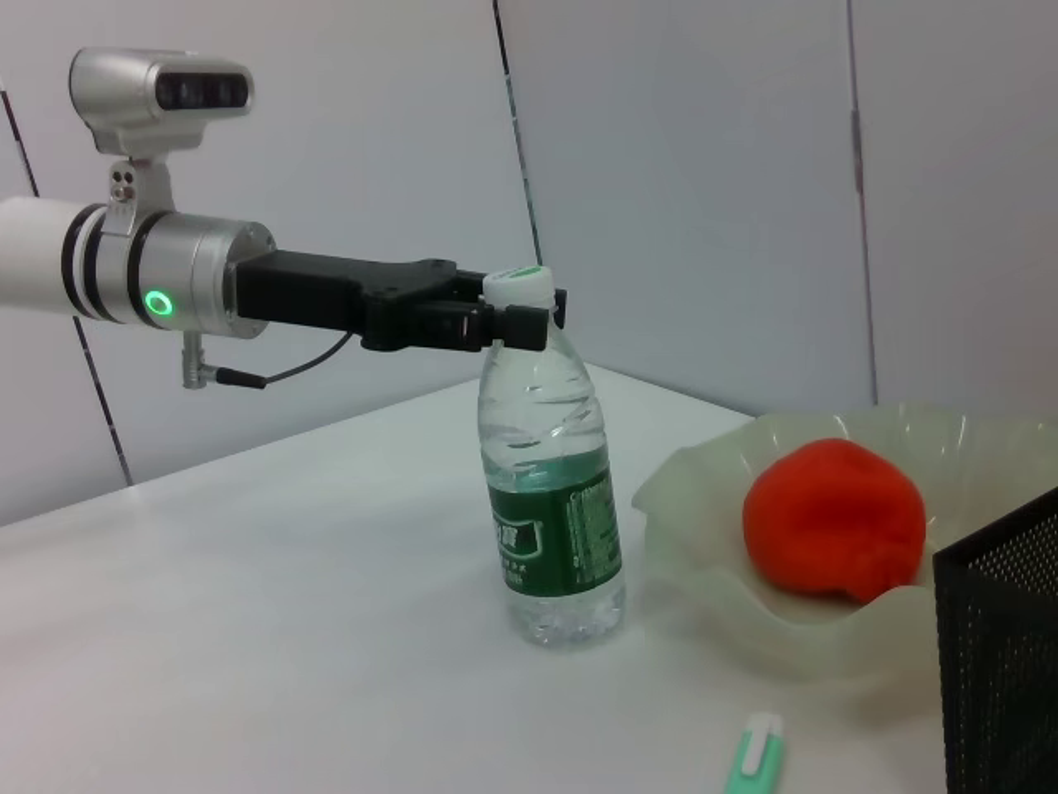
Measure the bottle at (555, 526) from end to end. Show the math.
Real size ~ 14.4 cm
Edges: (529, 352), (574, 644)
Apparent size = sqrt((574 - 529)**2 + (644 - 352)**2) = 295 px
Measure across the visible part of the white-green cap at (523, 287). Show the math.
Real size ~ 3.2 cm
Edges: (483, 287), (554, 287)
Apparent size = 554 - 483 = 71 px
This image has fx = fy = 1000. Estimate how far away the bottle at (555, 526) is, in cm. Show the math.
Depth = focal length * real size / apparent size = 1000 * 14.4 / 295 = 48.8 cm
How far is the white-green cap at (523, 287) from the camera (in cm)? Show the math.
Depth = focal length * real size / apparent size = 1000 * 3.2 / 71 = 45.1 cm
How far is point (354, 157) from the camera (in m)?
0.851
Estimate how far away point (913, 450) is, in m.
0.540
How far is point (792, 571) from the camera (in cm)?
47.3
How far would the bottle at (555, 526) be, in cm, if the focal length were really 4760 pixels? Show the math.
Depth = focal length * real size / apparent size = 4760 * 14.4 / 295 = 232.4 cm
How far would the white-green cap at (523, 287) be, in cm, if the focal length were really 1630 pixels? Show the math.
Depth = focal length * real size / apparent size = 1630 * 3.2 / 71 = 73.5 cm
